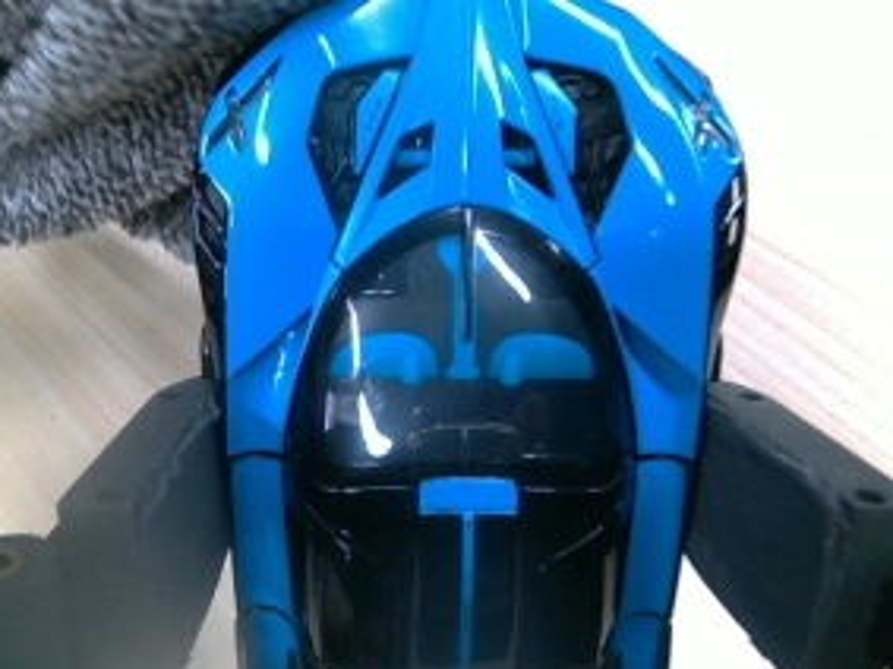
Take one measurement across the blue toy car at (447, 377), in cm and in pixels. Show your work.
True span ≈ 5.7 cm
Edges: (212, 377), (708, 377)
Span in pixels = 708 − 212 = 496 px
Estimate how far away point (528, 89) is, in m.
0.07
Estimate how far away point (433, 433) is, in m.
0.07
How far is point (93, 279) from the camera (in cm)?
20.2
